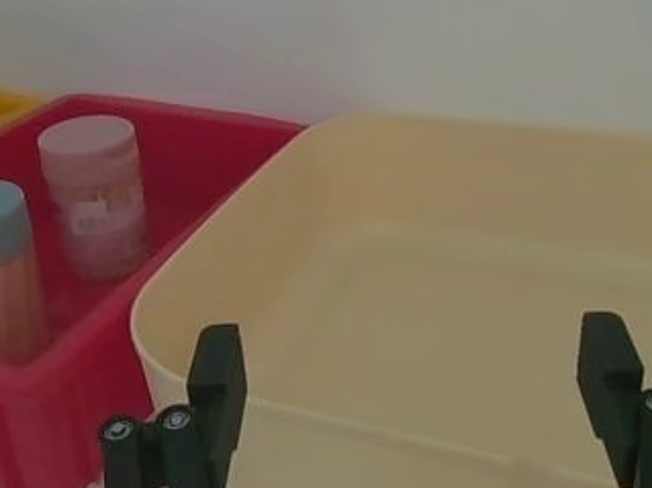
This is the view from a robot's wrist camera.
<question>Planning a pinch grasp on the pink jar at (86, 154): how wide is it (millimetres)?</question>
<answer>43</answer>
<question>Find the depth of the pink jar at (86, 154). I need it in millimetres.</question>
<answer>404</answer>
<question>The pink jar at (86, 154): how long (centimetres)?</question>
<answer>8.9</answer>
